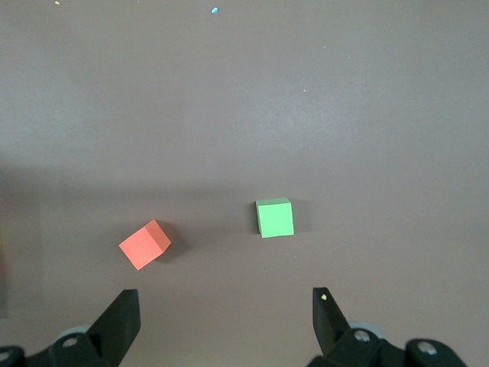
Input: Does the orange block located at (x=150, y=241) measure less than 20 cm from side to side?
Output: Yep
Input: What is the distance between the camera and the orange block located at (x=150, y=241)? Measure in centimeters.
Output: 53.8 cm
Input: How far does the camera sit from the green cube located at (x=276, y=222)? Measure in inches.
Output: 21.0 in
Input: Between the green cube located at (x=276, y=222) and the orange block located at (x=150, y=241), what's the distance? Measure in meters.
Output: 0.232 m
